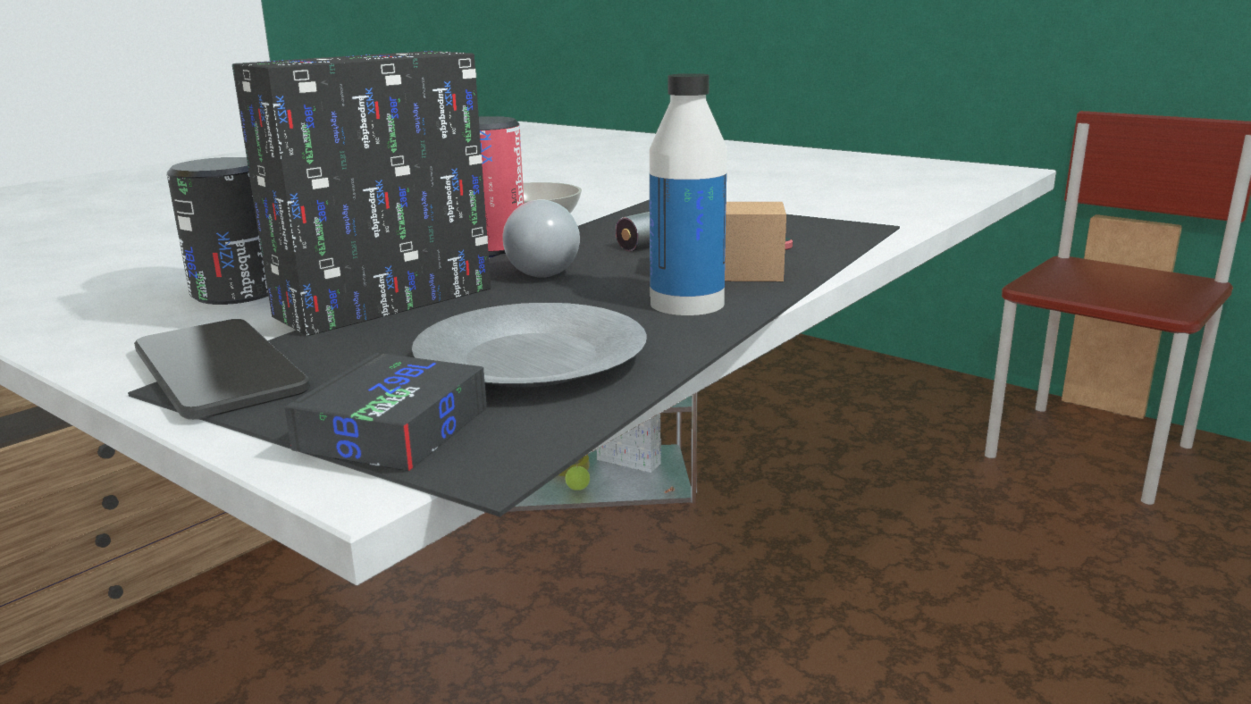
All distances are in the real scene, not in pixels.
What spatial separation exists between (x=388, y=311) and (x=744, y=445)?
1.947 meters

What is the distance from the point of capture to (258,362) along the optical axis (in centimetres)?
62.6

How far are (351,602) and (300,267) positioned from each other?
4.716 feet

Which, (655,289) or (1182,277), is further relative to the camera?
(1182,277)

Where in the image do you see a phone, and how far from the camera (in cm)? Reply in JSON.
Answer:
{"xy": [219, 368], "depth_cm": 61.7}

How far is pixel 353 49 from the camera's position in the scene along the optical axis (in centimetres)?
470.5

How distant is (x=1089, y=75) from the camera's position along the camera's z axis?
2567 mm

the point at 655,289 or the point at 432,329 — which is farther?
the point at 655,289

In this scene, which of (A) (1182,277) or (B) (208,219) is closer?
(B) (208,219)

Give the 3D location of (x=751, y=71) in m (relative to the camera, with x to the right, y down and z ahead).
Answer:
(0.433, -0.960, 3.252)

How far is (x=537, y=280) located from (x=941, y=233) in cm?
43.5

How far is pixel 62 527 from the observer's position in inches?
67.55

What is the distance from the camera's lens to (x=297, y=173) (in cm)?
66.0

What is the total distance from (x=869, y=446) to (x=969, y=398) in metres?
0.488

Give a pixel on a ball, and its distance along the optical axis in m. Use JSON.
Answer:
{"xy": [541, 238], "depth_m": 0.789}

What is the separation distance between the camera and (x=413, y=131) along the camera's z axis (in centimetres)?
71.3

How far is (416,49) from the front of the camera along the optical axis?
14.388ft

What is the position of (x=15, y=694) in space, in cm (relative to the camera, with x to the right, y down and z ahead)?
(-110.0, 61.8, 171.3)

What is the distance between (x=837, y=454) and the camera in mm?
2535
